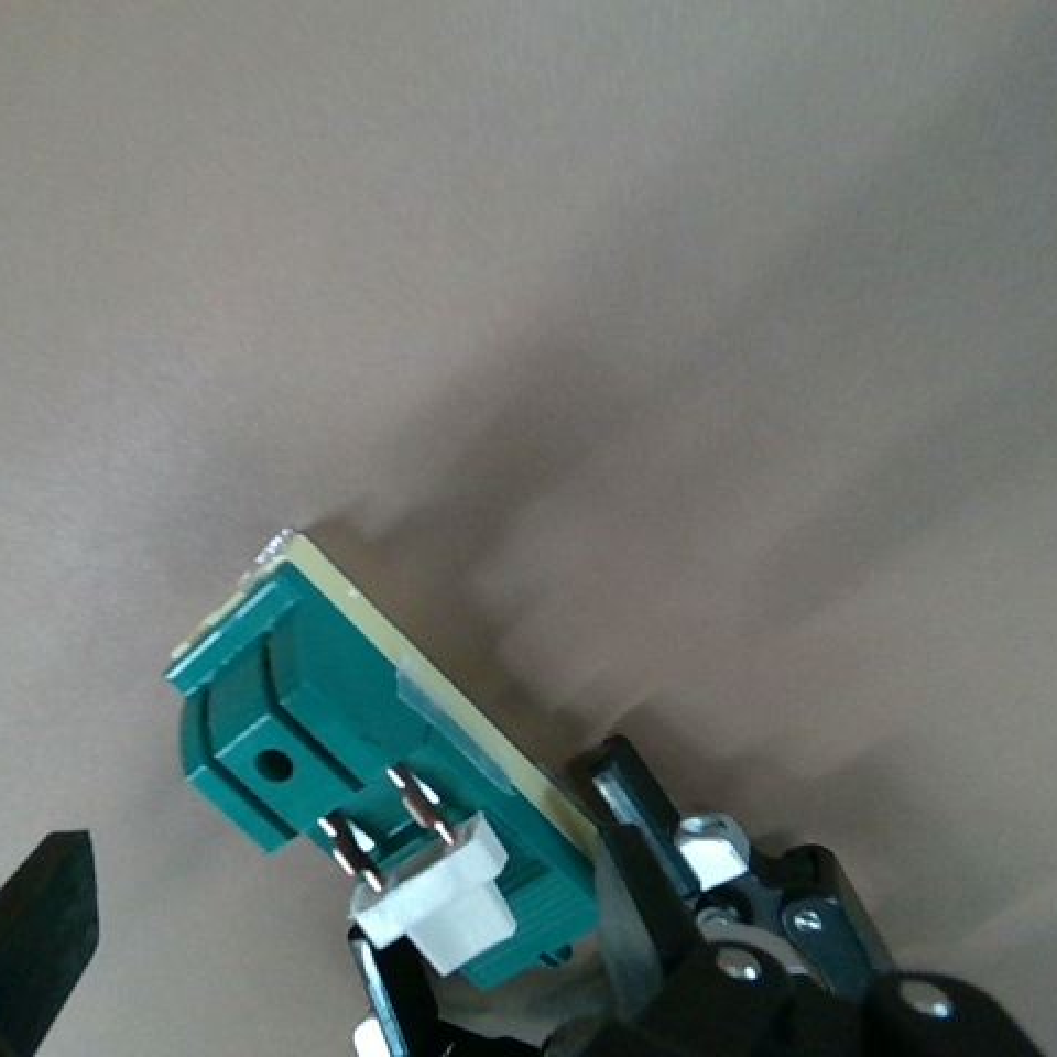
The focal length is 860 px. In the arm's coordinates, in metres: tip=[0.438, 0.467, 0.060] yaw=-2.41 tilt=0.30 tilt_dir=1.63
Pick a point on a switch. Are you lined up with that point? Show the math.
Switch: pixel (333, 738)
Where the gripper would land: (370, 777)
Gap right in the picture ≈ -0.007 m
Gap up in the picture ≈ 0.010 m
Picture right, in the arm's axes = (cos(yaw), sin(yaw)) = (cos(-2.41), sin(-2.41)) = (-0.744, -0.668)
Picture up, in the arm's axes = (-sin(yaw), cos(yaw)) = (0.668, -0.744)
Move = gap right × picture right + gap up × picture up = -0.007 × (-0.744, -0.668) + 0.010 × (0.668, -0.744) = (0.012, -0.003) m
New position = tip + move = (0.438, 0.467) + (0.012, -0.003) = (0.450, 0.464) m
Distance to move = √(0.012² + (-0.003)²) = 0.012 m
Lined up (within 0.02 m)? 0.012 < 0.02, so yes
